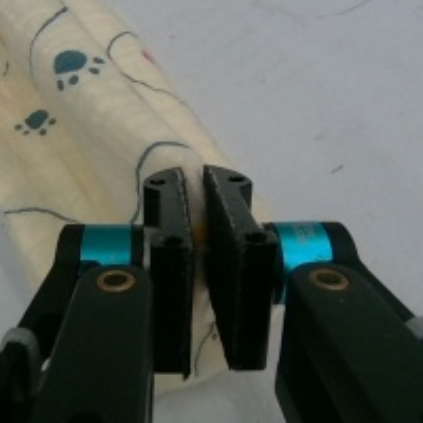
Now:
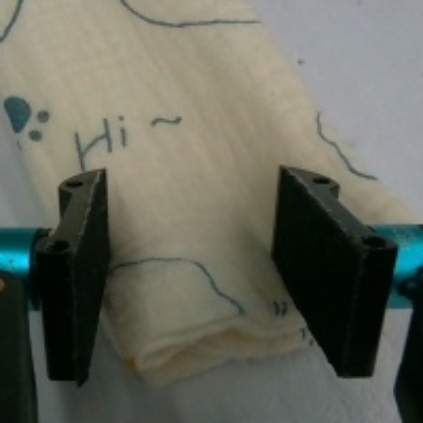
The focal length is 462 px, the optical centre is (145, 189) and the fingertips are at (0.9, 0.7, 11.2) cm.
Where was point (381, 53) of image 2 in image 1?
[280, 124]
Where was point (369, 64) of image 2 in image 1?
[269, 136]
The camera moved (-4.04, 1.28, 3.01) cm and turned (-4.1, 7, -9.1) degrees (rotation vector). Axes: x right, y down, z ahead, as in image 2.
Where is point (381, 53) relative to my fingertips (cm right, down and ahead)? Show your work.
Same point in image 1: (280, 124)
Lens distortion: small
Corrected for the turn = (280, 124) rotated by (4.1, -7, 9.1) degrees = (233, 110)
Parallax in x = 233 - 381 = -148 px
Pixels from centre = 233 - 145 = 88 px
Depth = (focal length × move right - pixels from centre × move ahead) / parallax = (462 × (-4.04) - 88 × 3.01) / (-148) = (-1866.48 - 264.88) / (-148) = -2131.36 / (-148) = 14.4 cm
Right of the camera = (x - centre x) × depth / focal length = (381 - 145) × 14.4 / 462 = 7.4 cm
Down from the camera = (y - centre y) × depth / focal length = (53 - 189) × 14.4 / 462 = -4.2 cm
From the fingertips = (right, down, depth) - fingertips = (7.4, -4.2, 14.4) - (0.9, 0.7, 11.2) = (6.5, -4.9, 3.2) cm
Would the fingertips close on that exact spot? no
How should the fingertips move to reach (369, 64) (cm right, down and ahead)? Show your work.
Same point in image 1: (269, 136)
Lens distortion: small
Corrected for the turn = (269, 136) rotated by (4.1, -7, 9.1) degrees = (220, 120)
Parallax in x = 220 - 369 = -149 px
Pixels from centre = 220 - 145 = 75 px
Depth = (focal length × move right - pixels from centre × move ahead) / parallax = (462 × (-4.04) - 75 × 3.01) / (-149) = (-1866.48 - 225.75) / (-149) = -2092.23 / (-149) = 14.0 cm
Right of the camera = (x - centre x) × depth / focal length = (369 - 145) × 14.0 / 462 = 6.8 cm
Down from the camera = (y - centre y) × depth / focal length = (64 - 189) × 14.0 / 462 = -3.8 cm
From the fingertips = (right, down, depth) - fingertips = (6.8, -3.8, 14.0) - (0.9, 0.7, 11.2) = (5.9, -4.5, 2.8) cm
Would the fingertips close on that exact spot? no
